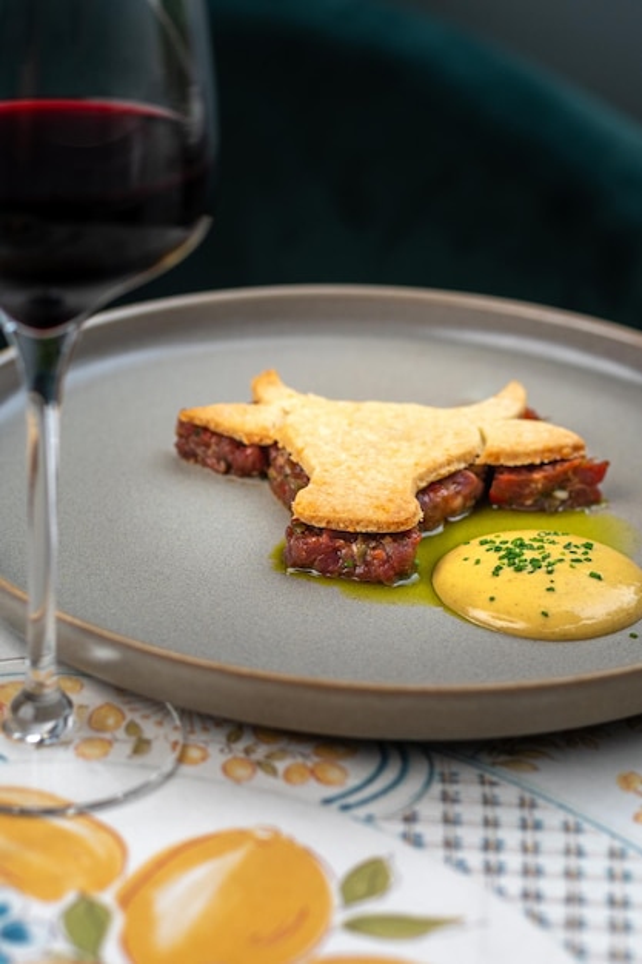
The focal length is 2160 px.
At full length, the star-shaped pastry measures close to 11.0 cm.
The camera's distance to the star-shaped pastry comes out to 57.9 cm.
